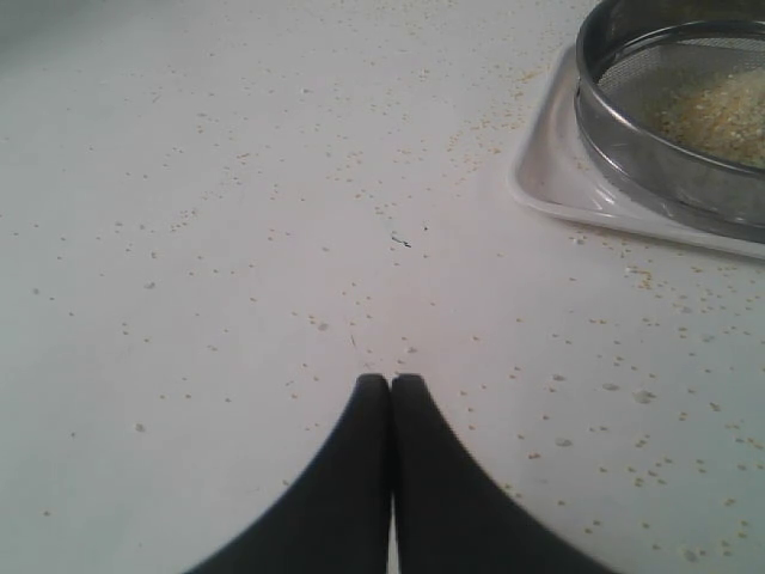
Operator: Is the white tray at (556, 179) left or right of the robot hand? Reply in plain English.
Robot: The white tray? right.
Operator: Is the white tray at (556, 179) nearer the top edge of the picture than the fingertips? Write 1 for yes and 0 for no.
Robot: 1.
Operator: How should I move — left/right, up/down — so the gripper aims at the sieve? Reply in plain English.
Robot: Move 176mm right and 64mm up to align with the sieve.
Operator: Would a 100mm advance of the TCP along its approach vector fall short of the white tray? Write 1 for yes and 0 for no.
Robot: 1
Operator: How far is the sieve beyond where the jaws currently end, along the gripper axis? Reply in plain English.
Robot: Approximately 324mm.
